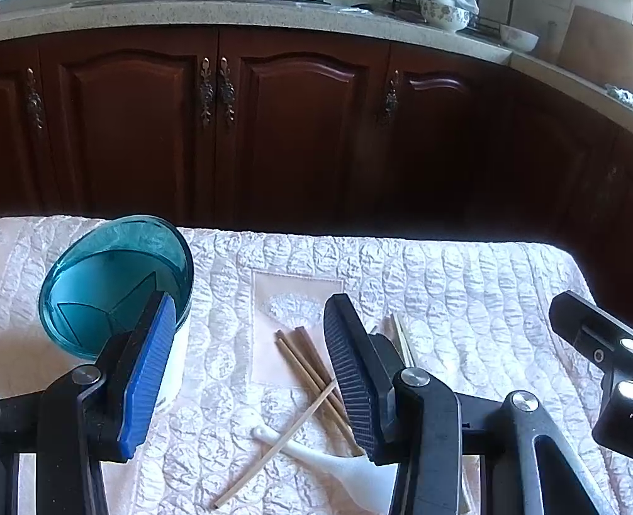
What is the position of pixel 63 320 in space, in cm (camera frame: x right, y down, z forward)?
(-19.0, 5.4, 25.0)

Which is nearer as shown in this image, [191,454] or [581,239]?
[191,454]

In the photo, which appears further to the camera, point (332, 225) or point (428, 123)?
point (332, 225)

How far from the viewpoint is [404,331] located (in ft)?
1.40

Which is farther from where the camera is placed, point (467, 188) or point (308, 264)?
point (467, 188)

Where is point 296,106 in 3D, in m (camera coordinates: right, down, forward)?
(-0.039, -0.341, 0.834)

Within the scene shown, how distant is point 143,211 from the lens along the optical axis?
0.90 metres

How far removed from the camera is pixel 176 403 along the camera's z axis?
31.7cm

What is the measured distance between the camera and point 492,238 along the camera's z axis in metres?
1.09

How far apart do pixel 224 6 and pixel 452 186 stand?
814 mm

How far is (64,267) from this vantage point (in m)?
0.26

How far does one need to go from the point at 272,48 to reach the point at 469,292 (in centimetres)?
62.1

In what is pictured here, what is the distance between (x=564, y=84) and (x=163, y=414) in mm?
1015

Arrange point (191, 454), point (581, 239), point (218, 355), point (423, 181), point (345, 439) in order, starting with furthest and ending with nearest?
point (423, 181) > point (581, 239) > point (218, 355) > point (345, 439) > point (191, 454)

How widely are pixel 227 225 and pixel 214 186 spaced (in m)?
0.12

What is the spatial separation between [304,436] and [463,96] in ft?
3.10

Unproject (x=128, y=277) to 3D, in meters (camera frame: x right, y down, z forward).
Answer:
(-0.154, 0.020, 0.294)

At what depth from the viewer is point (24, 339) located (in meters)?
0.30

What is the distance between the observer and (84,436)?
63 millimetres

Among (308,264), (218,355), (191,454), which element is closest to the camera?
(191,454)

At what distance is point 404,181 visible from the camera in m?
1.05

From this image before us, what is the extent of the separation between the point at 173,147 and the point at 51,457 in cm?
85.7

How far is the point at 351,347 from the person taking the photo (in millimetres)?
107
